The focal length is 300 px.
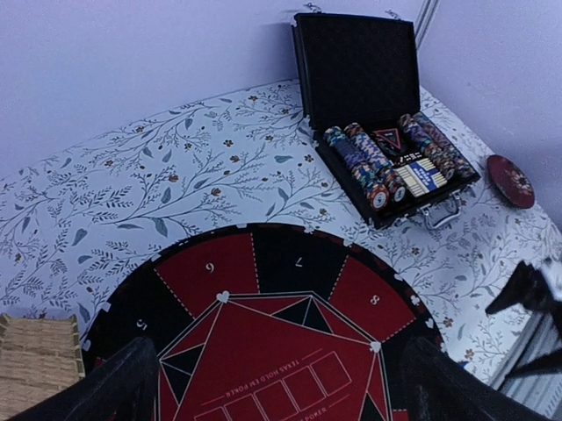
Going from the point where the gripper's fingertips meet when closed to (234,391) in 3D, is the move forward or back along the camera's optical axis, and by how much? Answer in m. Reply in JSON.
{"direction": "forward", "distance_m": 0.197}

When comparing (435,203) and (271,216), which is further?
(435,203)

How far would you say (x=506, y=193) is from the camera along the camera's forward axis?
0.524 metres

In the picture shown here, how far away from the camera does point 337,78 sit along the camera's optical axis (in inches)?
19.54

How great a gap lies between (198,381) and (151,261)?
16.5 centimetres

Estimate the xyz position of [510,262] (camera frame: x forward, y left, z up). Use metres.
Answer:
(0.439, -0.436, -0.105)

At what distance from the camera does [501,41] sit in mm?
524

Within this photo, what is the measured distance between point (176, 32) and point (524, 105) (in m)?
0.798

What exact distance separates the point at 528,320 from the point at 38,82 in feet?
2.997

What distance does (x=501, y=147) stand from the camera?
0.648 meters

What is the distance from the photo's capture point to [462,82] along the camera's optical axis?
0.681 meters

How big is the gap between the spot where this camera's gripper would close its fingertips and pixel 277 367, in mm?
258

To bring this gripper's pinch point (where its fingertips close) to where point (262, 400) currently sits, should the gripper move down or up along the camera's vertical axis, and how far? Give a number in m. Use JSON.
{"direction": "down", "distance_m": 0.167}

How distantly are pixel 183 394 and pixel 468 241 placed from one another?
498mm

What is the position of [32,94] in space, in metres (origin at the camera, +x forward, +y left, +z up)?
(0.344, 0.396, 0.181)

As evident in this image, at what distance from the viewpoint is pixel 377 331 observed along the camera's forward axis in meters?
0.350

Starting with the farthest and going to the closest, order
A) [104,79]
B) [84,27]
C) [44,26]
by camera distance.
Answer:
[104,79], [84,27], [44,26]

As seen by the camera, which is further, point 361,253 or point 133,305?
point 361,253

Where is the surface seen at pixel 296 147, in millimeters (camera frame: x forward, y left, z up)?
(520, -32, 104)

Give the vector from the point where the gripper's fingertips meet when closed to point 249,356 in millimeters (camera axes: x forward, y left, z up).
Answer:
(223, 34, -122)

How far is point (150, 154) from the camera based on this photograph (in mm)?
471

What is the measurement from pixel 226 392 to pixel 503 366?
1.350 ft

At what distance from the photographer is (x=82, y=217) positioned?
1.269 feet

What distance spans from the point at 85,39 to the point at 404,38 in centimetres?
60.1

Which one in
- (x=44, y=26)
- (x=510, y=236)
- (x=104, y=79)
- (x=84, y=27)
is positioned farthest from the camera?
(x=510, y=236)

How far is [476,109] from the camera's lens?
2.221 feet
